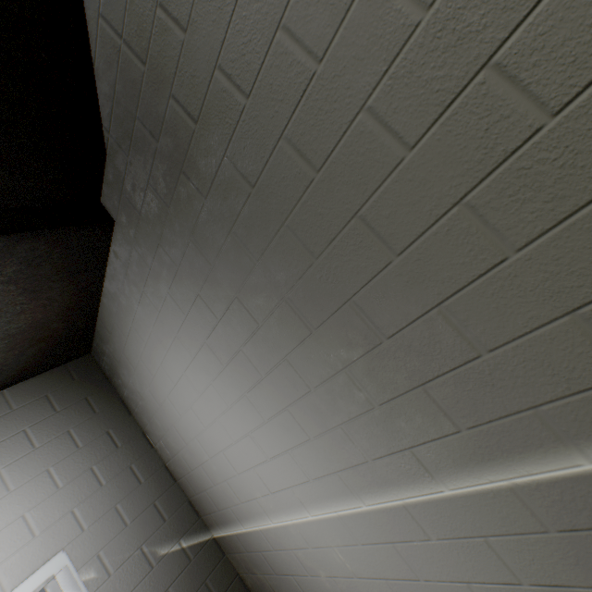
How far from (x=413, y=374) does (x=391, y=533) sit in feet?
2.48

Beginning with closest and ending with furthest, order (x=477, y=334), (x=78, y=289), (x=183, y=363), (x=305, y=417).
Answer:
(x=477, y=334), (x=305, y=417), (x=183, y=363), (x=78, y=289)

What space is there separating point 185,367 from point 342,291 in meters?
1.19

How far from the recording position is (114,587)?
1.92m

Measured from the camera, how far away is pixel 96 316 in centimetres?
225

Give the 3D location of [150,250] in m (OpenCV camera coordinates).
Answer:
(-0.75, -0.24, 1.53)

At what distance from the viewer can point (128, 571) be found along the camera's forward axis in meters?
2.00

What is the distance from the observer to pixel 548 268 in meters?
0.63

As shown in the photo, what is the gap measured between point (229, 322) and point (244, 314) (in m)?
0.12

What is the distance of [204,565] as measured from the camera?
2.22 meters

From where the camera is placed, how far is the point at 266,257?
3.55 feet

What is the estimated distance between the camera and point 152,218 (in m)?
1.43

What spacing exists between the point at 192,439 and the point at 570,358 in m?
2.03

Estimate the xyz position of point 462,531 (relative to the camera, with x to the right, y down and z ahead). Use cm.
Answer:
(55, 77, 97)

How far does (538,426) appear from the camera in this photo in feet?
2.44

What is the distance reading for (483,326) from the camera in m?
0.74

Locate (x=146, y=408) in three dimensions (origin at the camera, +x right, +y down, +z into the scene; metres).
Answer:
(-1.16, 0.87, 2.30)

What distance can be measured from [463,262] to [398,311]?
218 mm

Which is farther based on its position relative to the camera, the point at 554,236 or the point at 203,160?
the point at 203,160

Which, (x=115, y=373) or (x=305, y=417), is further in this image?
(x=115, y=373)

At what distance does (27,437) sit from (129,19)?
2623 mm

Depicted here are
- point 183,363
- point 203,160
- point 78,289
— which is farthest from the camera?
point 78,289

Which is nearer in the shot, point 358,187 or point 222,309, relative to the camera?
point 358,187
